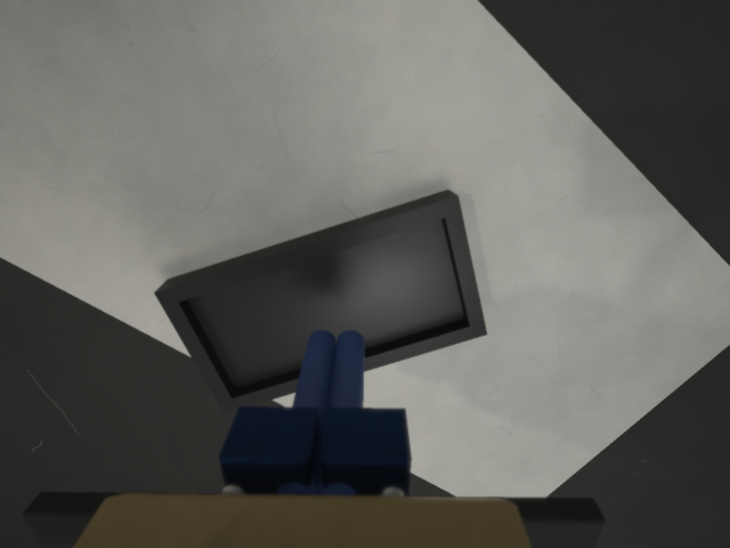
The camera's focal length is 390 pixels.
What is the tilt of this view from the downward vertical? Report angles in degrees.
23
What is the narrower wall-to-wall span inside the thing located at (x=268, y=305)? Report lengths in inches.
2.2
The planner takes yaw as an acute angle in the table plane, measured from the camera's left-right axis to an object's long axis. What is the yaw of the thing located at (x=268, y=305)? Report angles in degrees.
17
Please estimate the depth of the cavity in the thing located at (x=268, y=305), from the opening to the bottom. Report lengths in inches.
0.3
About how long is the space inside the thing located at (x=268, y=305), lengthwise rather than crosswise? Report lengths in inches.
4.8
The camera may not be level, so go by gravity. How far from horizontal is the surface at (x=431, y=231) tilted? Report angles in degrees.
0
